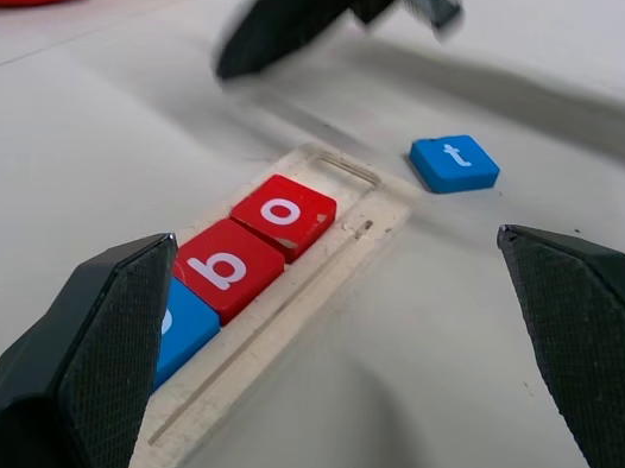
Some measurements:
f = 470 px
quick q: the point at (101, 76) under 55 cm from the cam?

yes

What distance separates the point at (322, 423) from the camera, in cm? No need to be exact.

about 13 cm

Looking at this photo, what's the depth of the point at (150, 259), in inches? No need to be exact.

about 4 in

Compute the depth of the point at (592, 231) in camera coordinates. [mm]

about 198 mm

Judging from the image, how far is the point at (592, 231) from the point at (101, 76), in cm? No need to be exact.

about 27 cm

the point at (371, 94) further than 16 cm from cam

yes

